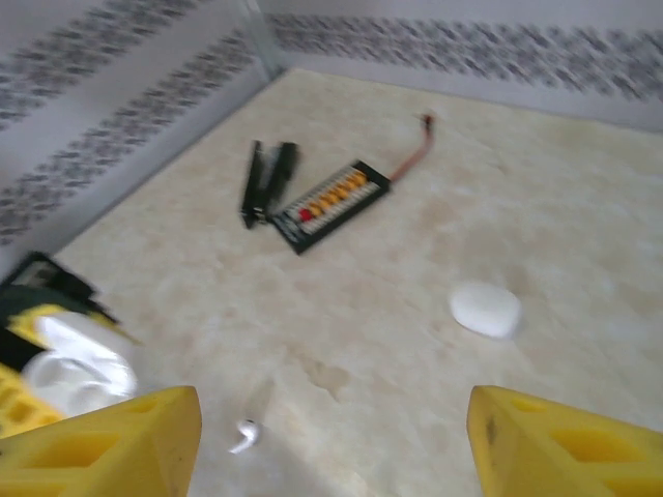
Q1. Which of these is closer to the viewer: pixel (514, 220) or the black clip located at (267, 179)?
[A] pixel (514, 220)
[B] the black clip located at (267, 179)
A1. A

Q2. Which of these is closer to the viewer: the earbud located at (246, 436) or the small connector board located at (332, 202)?
[A] the small connector board
[B] the earbud
A2. B

Q3. Which of these is closer to the viewer: pixel (157, 340) or pixel (38, 309)?
[A] pixel (38, 309)
[B] pixel (157, 340)
A3. A

